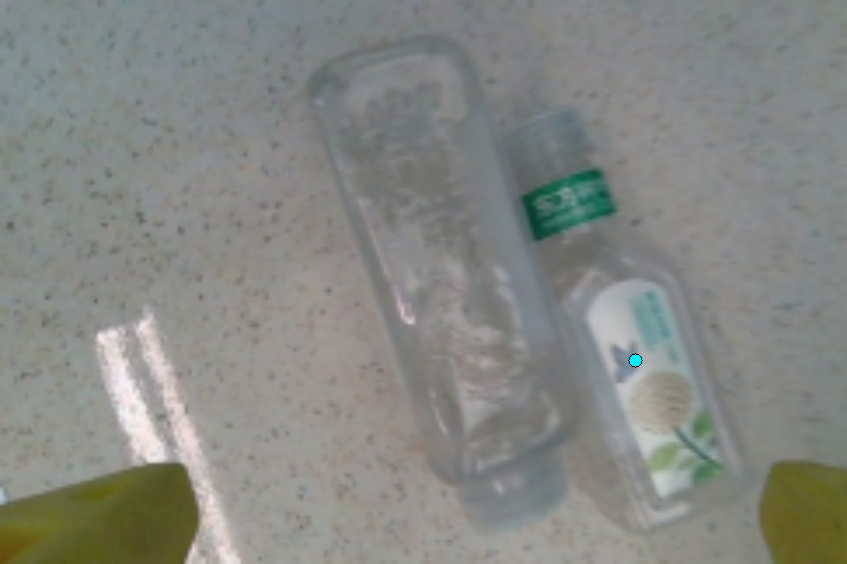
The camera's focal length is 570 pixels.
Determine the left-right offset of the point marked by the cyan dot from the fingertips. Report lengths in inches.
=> right: 2.3
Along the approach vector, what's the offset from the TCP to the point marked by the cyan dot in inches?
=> 4.0
